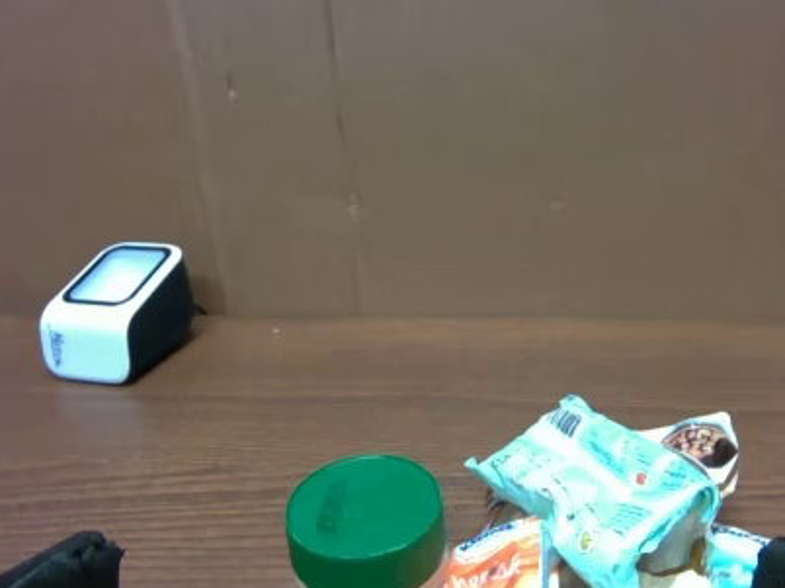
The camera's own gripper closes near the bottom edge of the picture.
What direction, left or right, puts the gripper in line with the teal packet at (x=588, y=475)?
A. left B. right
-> B
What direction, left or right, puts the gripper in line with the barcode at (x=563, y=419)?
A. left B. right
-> B
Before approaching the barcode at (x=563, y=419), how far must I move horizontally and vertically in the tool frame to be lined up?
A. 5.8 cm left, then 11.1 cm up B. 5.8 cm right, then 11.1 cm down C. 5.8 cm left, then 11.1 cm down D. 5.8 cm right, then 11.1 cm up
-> B
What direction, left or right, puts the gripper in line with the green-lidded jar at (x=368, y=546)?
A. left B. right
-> A
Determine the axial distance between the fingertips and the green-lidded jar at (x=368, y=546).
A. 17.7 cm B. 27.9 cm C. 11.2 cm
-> C
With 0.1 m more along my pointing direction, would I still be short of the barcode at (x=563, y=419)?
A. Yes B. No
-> A
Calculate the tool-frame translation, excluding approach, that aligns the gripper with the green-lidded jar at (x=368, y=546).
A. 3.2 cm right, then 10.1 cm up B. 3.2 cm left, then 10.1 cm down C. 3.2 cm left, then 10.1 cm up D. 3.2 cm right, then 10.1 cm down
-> B
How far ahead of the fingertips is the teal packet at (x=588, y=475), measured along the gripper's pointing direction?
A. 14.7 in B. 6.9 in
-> B
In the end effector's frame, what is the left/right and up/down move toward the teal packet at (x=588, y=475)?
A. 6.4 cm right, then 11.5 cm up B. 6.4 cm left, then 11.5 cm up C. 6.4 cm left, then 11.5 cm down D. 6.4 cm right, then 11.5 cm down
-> D
